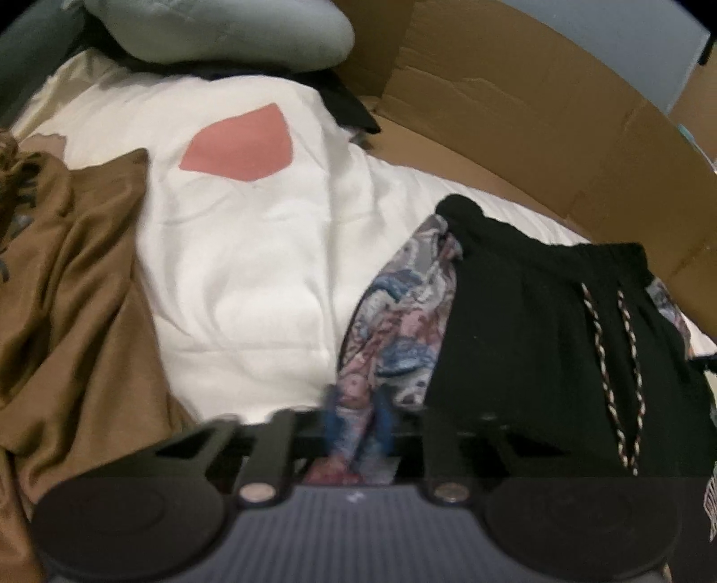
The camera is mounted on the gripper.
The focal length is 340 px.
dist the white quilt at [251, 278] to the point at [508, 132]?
15 in
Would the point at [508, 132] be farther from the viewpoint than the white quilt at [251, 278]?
Yep
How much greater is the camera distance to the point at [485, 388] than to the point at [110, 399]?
2 in
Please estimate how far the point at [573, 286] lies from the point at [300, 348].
9 in
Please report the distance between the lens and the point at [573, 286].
9 in
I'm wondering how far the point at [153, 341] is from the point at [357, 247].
5 in
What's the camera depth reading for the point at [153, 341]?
5 in
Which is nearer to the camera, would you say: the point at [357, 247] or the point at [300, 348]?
The point at [300, 348]
